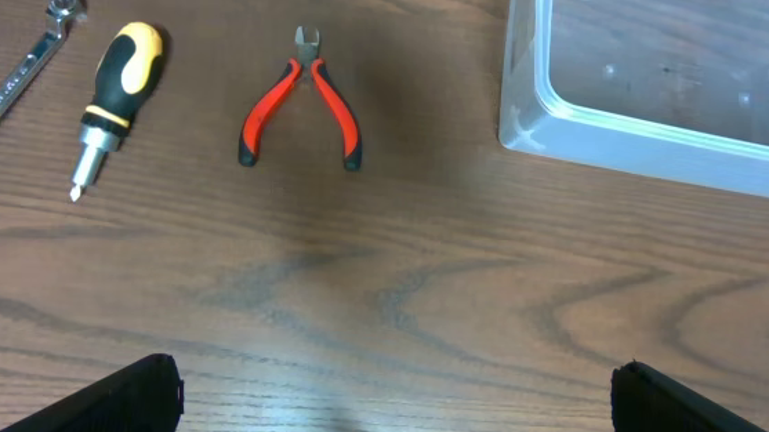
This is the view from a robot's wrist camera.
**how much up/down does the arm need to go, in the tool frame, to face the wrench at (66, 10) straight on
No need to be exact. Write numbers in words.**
Up by three inches.

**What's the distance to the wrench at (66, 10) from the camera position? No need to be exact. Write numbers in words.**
Twelve inches.

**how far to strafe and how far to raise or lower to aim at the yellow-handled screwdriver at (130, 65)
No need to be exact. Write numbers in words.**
Left by seven inches; up by two inches.

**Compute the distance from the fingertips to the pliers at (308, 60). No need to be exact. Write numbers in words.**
Eleven inches.

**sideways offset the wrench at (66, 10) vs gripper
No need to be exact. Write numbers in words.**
Left by nine inches.

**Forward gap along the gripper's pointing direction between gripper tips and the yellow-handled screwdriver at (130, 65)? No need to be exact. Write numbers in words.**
Nine inches.

